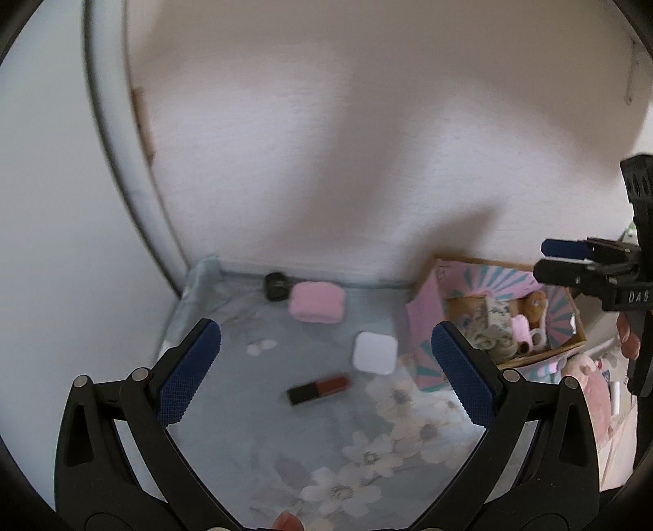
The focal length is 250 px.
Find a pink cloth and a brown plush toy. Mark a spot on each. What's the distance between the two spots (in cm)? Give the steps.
Pink cloth: at (314, 301), depth ≈ 38.8 cm
Brown plush toy: at (534, 305), depth ≈ 39.0 cm
Offset in the image plane ≈ 45.9 cm
Depth offset = 39.0 - 38.8 = 0.2 cm
Total distance = √(offset in the image plane² + depth offset²) = √(45.9² + 0.2²) = 45.9 cm
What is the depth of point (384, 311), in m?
0.407
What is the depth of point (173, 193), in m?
0.270
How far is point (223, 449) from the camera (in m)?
0.235
